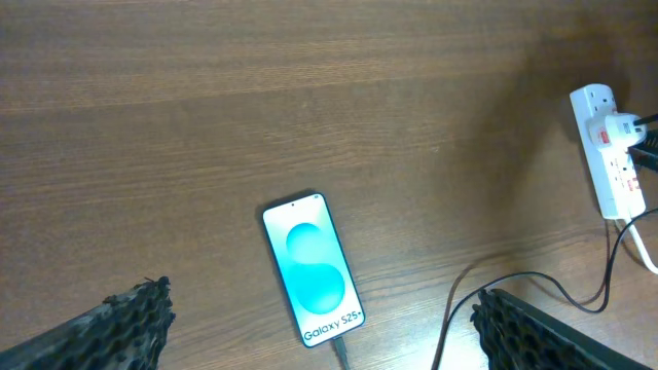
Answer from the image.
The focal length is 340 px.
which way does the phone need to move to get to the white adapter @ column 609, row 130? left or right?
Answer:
right
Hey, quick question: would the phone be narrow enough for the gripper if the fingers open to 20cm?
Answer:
yes
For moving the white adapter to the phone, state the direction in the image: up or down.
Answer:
down
